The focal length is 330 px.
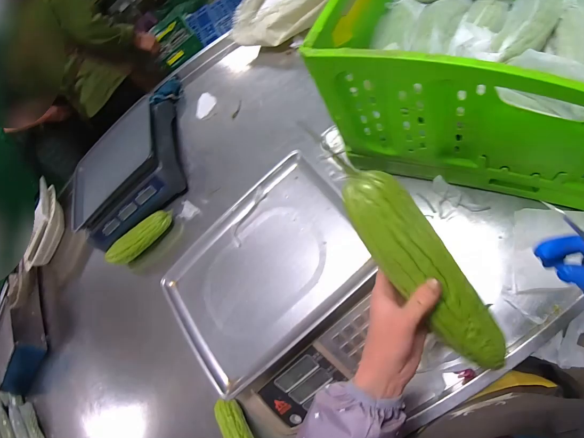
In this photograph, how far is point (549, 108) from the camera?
31.4 centimetres

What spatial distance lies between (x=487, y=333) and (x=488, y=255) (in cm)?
23.5

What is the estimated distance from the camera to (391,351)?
0.255 m

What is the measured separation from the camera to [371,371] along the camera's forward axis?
0.262 metres

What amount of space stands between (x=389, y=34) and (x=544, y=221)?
0.419 metres

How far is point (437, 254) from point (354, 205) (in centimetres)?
8.2

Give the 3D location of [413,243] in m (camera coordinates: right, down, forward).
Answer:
(0.095, 0.019, 0.246)

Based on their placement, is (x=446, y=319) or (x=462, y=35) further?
(x=462, y=35)

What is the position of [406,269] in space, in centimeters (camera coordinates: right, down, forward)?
(9.1, 4.1, 25.1)

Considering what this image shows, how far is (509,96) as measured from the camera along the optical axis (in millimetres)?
345

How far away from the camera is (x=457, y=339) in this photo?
0.873 feet

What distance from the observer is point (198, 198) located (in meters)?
0.763

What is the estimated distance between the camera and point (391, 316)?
0.869 feet

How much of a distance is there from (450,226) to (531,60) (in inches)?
11.76

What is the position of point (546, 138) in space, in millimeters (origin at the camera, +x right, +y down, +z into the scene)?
(321, -113, 325)

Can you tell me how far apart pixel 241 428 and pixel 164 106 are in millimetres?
777

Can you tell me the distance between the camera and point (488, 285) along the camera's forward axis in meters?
0.441

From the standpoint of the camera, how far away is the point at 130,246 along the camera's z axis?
0.709 m

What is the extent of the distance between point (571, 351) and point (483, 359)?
996mm
